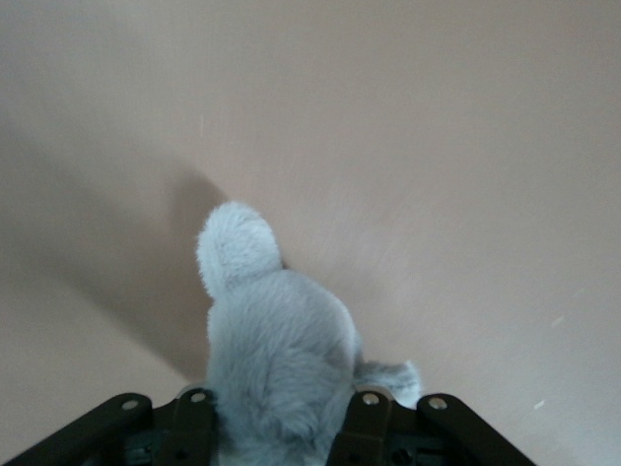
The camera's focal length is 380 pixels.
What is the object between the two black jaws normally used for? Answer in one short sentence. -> It is normally used for playing with or cuddling.
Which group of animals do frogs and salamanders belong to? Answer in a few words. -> Amphibians
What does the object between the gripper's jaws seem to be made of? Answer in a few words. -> Soft, fuzzy fabric
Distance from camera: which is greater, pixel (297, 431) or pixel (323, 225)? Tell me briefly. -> Out of pixel (297, 431) and pixel (323, 225), the one further from the camera is pixel (323, 225).
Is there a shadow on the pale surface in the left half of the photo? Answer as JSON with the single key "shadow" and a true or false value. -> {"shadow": true}
